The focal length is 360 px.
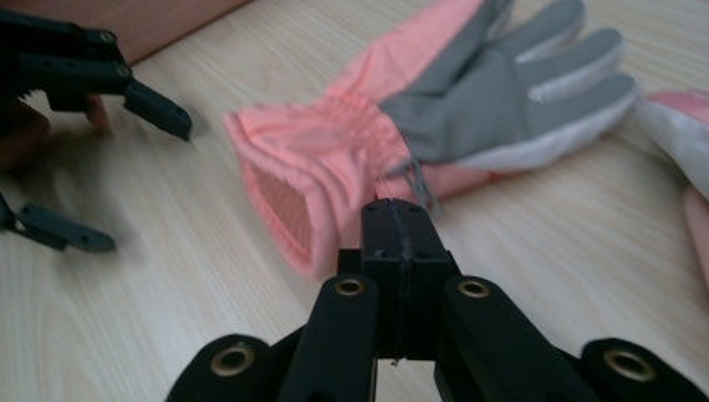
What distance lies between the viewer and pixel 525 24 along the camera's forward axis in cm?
19.7

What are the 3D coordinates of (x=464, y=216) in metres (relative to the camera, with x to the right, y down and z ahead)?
(0.054, 0.008, 0.179)

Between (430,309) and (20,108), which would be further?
(20,108)

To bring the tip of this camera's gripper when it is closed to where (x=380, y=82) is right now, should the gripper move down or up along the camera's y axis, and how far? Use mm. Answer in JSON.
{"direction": "up", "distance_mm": 63}

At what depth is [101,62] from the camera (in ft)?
0.674

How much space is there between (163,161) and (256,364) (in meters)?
0.212

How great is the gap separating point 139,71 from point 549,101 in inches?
11.72

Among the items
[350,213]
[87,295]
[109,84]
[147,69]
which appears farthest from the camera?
[147,69]

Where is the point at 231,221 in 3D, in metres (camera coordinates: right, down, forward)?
(-0.067, 0.012, 0.198)

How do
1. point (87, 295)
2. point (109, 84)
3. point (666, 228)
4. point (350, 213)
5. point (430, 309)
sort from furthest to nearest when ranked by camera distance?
1. point (109, 84)
2. point (87, 295)
3. point (666, 228)
4. point (350, 213)
5. point (430, 309)

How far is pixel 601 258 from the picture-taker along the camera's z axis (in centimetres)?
15.8

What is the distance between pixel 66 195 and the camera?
23.1cm

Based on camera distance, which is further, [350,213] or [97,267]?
[97,267]

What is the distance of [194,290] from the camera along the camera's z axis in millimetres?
179

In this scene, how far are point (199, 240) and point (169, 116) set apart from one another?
0.268 feet

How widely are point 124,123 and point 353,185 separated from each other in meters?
0.210

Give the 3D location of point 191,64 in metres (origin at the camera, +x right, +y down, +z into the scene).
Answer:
(-0.128, -0.107, 0.286)

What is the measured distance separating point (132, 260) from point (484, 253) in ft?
0.595

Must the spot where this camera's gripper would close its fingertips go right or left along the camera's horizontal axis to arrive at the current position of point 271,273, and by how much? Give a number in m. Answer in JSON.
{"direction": "left", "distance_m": 0.049}

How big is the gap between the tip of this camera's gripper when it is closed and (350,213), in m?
0.028

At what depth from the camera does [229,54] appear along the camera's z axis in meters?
0.284

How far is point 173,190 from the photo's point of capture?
21.7cm

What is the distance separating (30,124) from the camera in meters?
0.226

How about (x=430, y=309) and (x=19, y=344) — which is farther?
(x=19, y=344)

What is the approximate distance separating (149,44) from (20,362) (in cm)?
23.1

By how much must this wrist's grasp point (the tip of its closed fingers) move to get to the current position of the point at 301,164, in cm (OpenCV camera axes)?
(-2.9, -2.0, 2.7)

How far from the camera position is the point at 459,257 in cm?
16.8
